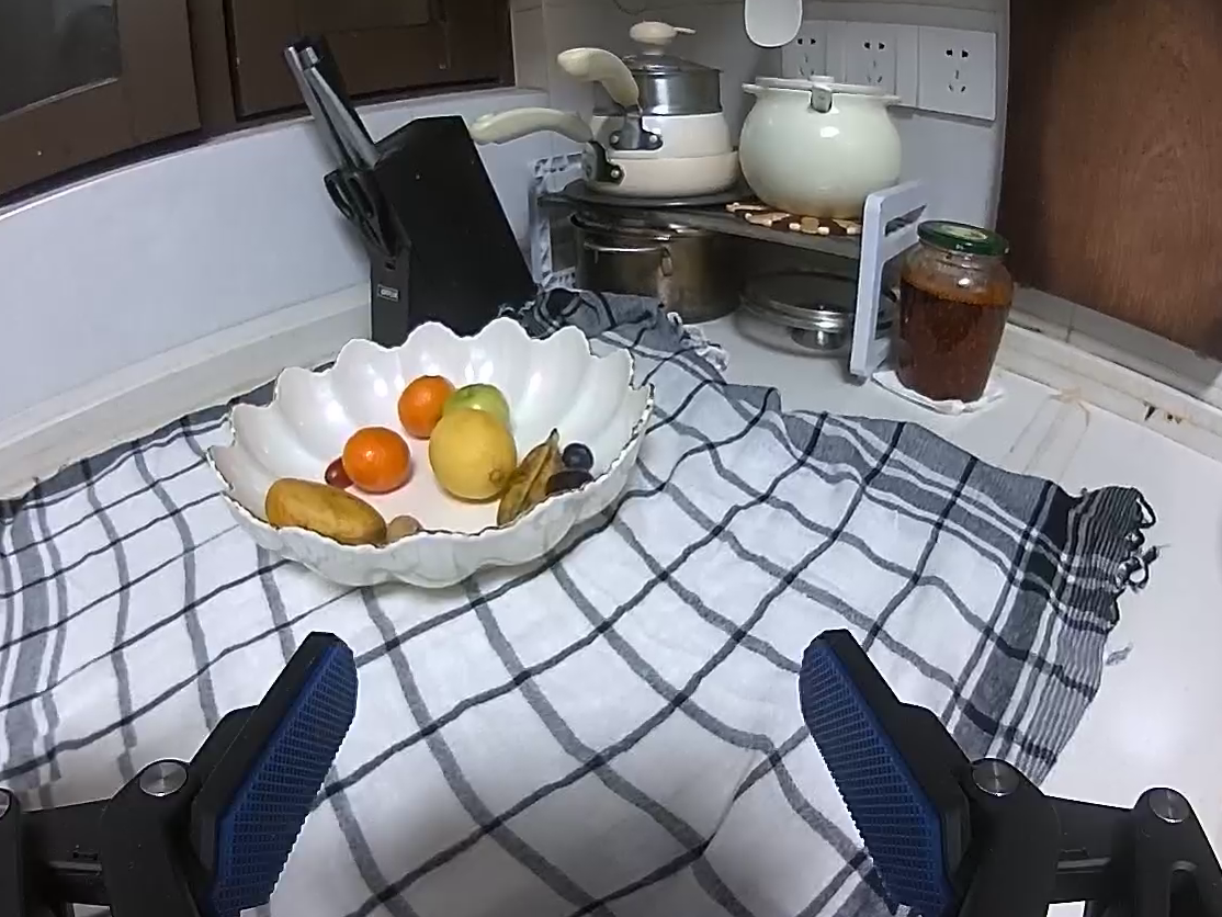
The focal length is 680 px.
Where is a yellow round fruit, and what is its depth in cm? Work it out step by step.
Pixel: (472, 454)
Edges: (472, 408), (472, 501)
Size in the image = 501 - 408 = 93 px
Real size ≈ 5.8 cm
Distance = focal length * real size / size in the image = 680 * 5.8 / 93 = 42.4 cm
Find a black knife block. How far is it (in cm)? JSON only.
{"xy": [454, 271], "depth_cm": 63.1}
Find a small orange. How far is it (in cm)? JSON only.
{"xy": [375, 454], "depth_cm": 42.5}
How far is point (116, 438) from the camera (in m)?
0.56
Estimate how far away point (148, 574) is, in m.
0.39
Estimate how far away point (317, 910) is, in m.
0.21
